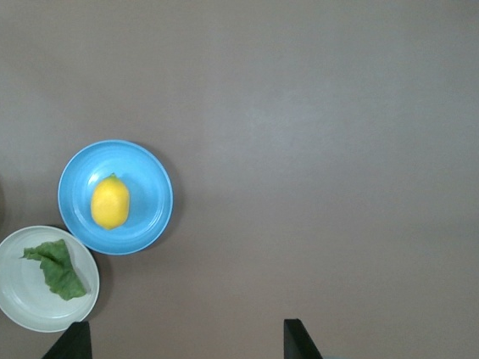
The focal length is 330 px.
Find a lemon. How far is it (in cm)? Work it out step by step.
Position in the image: (110, 204)
Opposite edges: (110, 176), (110, 229)
Span in pixels = 229 − 176 = 53 px
Physical span ≈ 8.8 cm
Distance from the camera = focal length × physical span / span in pixels = 330 × 8.8 / 53 = 54.8 cm
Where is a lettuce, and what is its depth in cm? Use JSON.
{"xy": [56, 270], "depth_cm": 57.5}
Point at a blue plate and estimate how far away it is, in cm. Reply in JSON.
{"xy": [150, 182], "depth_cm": 57.2}
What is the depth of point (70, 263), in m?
0.587
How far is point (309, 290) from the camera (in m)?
0.601
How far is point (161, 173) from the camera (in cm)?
56.2
